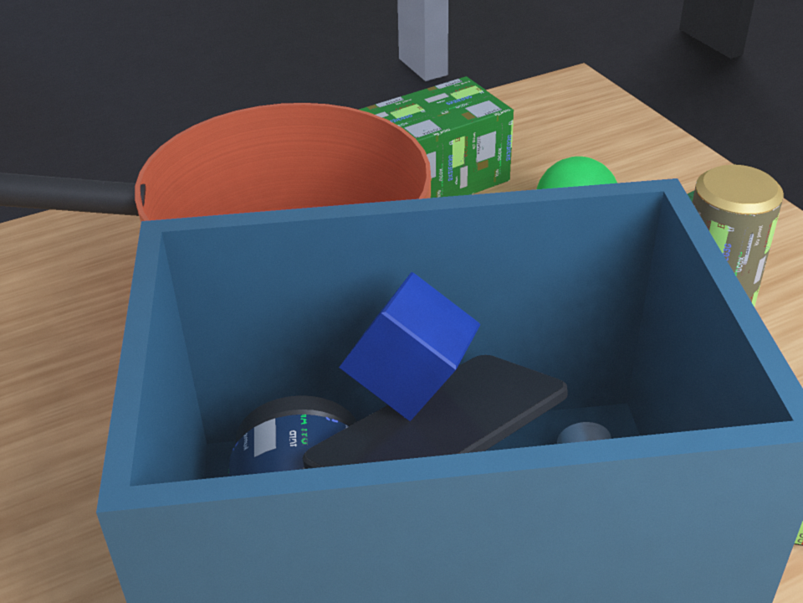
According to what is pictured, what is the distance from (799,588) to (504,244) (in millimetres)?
251

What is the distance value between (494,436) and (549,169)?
0.329 metres

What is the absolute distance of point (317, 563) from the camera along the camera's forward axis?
430 mm

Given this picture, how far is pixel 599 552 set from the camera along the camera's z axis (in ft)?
1.467

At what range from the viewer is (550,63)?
2599 mm

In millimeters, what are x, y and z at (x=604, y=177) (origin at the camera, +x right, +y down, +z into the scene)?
(156, -95, 772)

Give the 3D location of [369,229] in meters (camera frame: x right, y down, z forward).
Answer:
(-0.018, -0.040, 0.553)

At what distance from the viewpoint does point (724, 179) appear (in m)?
0.631

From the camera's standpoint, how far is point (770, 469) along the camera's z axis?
42.3cm

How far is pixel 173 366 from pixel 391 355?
0.391 feet

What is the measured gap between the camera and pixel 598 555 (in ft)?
1.472

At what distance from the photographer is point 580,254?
22.85 inches

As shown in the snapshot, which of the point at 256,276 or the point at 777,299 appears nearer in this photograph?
the point at 256,276

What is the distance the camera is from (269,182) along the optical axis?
0.795 metres

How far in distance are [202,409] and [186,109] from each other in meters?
1.945

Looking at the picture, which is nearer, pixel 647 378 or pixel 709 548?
pixel 709 548

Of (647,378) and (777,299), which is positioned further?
(777,299)
